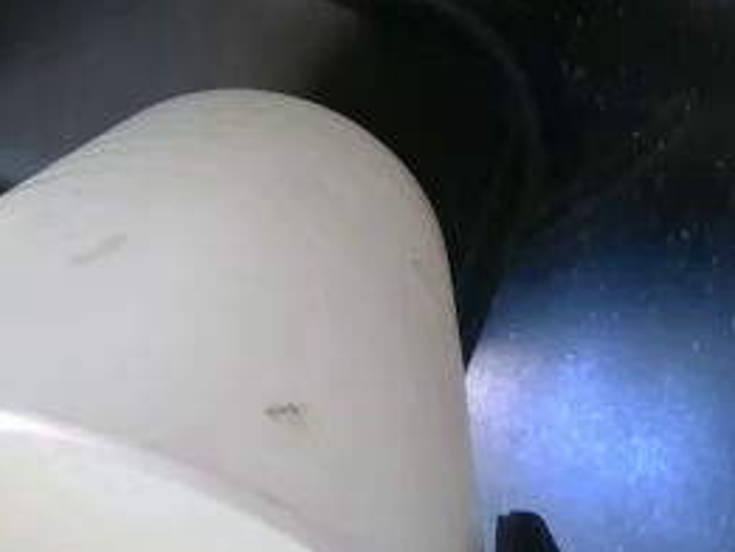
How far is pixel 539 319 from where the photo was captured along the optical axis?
0.171 meters

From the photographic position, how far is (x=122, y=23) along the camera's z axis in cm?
18.2

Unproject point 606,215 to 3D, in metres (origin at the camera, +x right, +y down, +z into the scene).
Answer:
(0.043, -0.011, 0.160)

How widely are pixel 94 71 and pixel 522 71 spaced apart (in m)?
0.084

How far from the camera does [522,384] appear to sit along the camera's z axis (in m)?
0.174

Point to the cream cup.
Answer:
[122, 404]

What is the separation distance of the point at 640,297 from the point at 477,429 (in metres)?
0.042

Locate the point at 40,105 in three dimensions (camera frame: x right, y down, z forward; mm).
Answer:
(-64, -34, 191)

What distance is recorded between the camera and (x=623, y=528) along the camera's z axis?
176 mm

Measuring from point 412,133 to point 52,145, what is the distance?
75mm

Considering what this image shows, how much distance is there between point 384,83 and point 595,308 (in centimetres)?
5.7

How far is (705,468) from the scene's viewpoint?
168 millimetres

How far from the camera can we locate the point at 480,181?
0.168 metres

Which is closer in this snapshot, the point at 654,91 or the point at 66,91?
the point at 654,91

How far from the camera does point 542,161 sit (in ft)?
0.531

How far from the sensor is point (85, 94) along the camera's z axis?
7.40 inches
